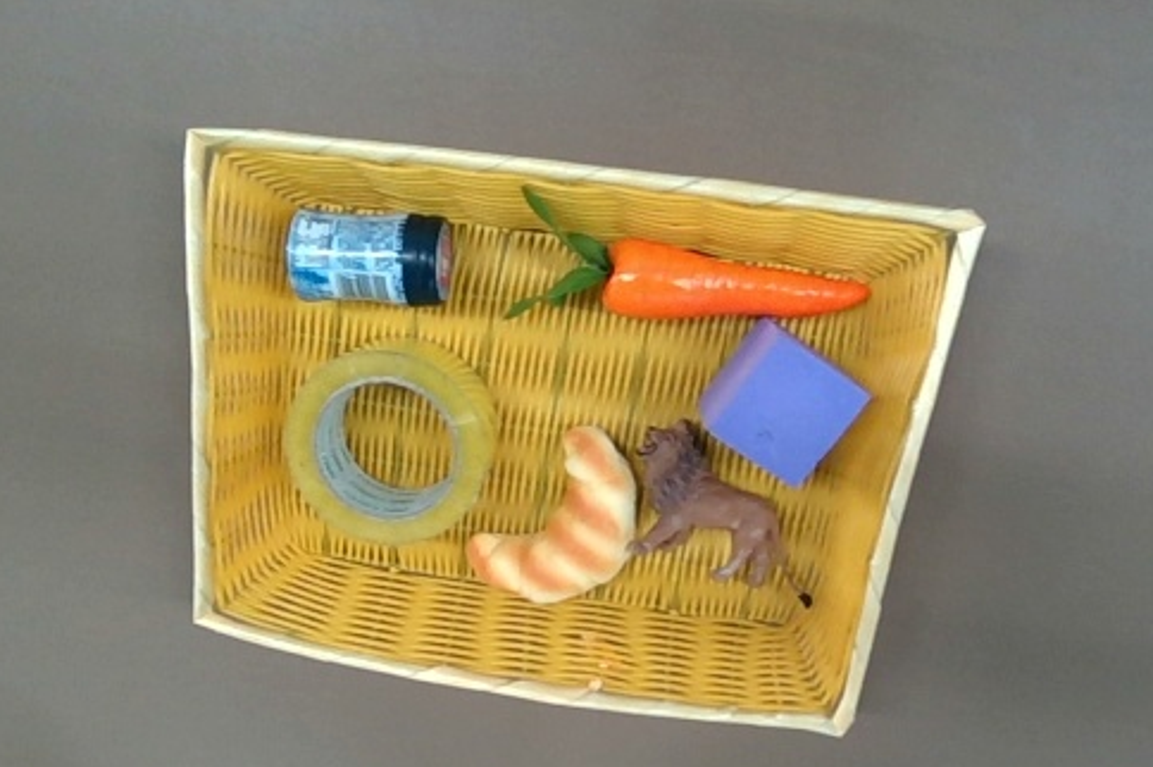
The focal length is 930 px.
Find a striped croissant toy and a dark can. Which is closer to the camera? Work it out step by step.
Striped croissant toy: pixel (577, 551), depth ~ 53.4 cm
Dark can: pixel (391, 258), depth ~ 47.2 cm
Comparison: 47.2 < 53.4
Closer to the camera: dark can
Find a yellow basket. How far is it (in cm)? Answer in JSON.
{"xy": [672, 644], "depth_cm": 56.0}
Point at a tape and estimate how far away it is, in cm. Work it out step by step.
Pixel: (365, 508)
Edges: (291, 473), (495, 414)
Apparent size = sqrt((495 - 291)**2 + (473 - 414)**2) = 212 px
Physical size ~ 11.7 cm
Depth = focal length * physical size / apparent size = 930 * 11.7 / 212 = 51.3 cm
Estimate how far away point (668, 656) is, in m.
0.554
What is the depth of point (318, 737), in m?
0.632
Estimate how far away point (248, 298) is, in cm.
50.3
